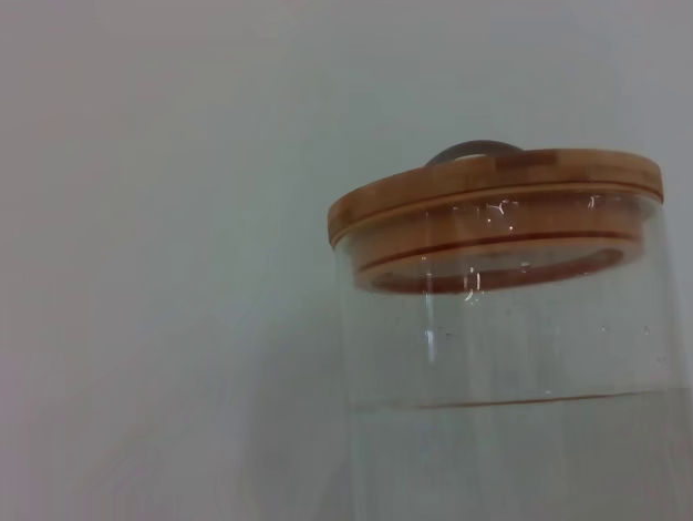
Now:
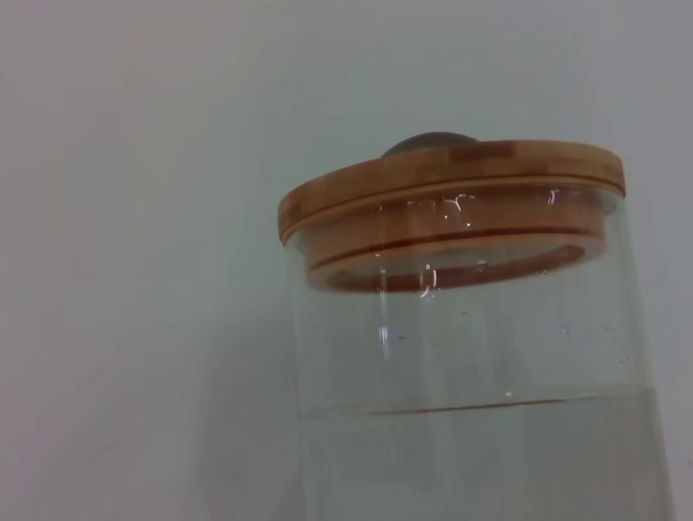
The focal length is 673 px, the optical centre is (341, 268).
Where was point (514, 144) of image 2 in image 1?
[557, 153]
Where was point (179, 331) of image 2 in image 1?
[230, 330]
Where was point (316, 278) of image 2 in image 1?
[363, 280]
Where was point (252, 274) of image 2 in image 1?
[298, 276]
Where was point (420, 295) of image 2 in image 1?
[464, 297]
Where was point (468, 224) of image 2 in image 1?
[511, 228]
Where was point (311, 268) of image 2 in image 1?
[359, 270]
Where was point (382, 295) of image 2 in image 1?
[428, 297]
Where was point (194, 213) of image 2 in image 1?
[243, 218]
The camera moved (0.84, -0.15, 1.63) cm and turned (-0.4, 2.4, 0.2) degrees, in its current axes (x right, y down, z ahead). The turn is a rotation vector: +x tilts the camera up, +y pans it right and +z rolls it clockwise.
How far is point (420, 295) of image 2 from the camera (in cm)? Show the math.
Match in image 1: (464, 297)
Lens distortion: small
Corrected for the turn = (464, 297) rotated by (0.4, -2.4, -0.2) degrees = (435, 292)
Shift in x = 435 - 420 = 15 px
Pixels from centre = 435 - 341 = 94 px
Depth = (focal length * move right - pixels from centre * move ahead) / shift = (673 * 0.84 - 94 * 1.63) / 15 = (565.32 - 153.22) / 15 = 412.1 / 15 = 27.5 cm
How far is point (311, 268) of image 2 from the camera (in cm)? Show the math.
Match in image 1: (359, 270)
Lens distortion: small
Corrected for the turn = (359, 270) rotated by (0.4, -2.4, -0.2) degrees = (331, 265)
Shift in x = 331 - 311 = 20 px
Pixels from centre = 331 - 341 = -10 px
Depth = (focal length * move right - pixels from centre * move ahead) / shift = (673 * 0.84 - (-10) * 1.63) / 20 = (565.32 - (-16.3)) / 20 = 581.62 / 20 = 29.1 cm
